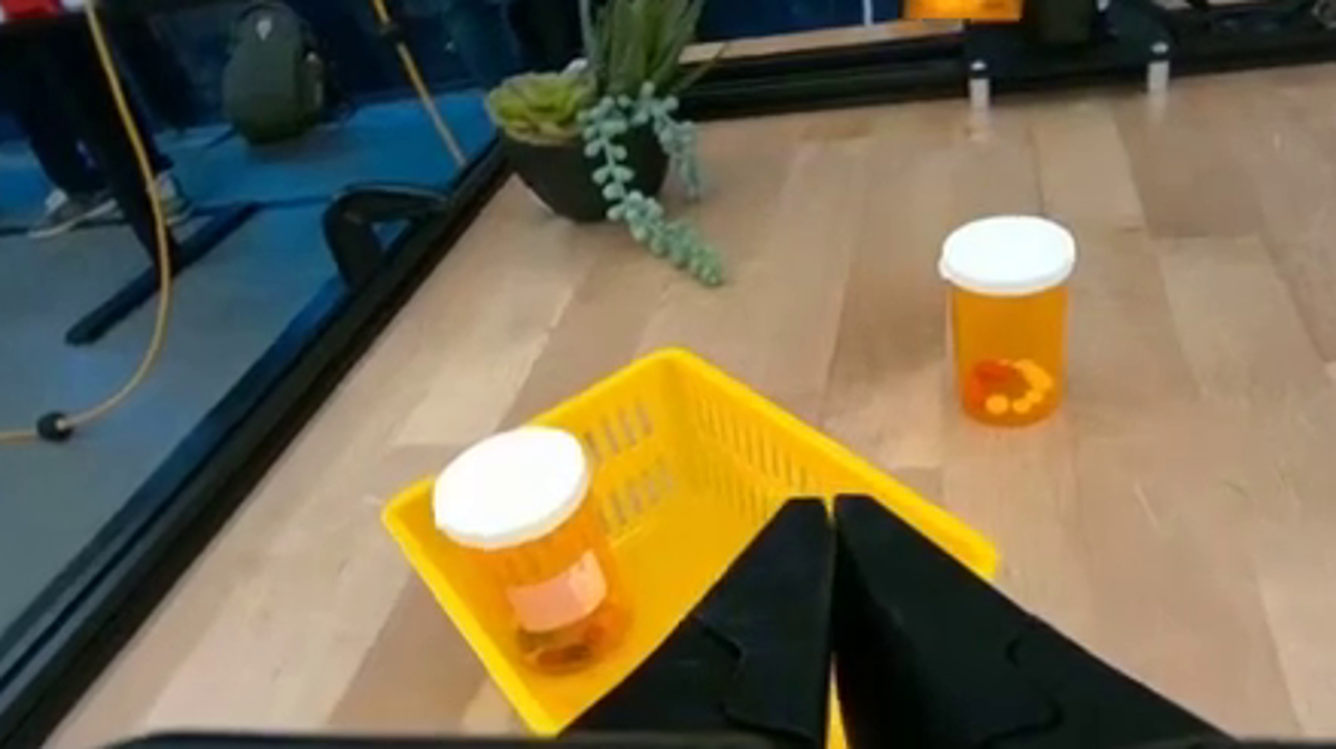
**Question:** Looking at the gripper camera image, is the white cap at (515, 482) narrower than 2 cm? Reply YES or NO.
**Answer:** NO

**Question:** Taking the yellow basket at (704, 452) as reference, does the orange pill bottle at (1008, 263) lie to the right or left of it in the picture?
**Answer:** right

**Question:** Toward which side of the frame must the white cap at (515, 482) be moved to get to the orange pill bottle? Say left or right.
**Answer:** right

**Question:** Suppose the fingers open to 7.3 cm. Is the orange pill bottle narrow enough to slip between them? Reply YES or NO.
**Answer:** YES

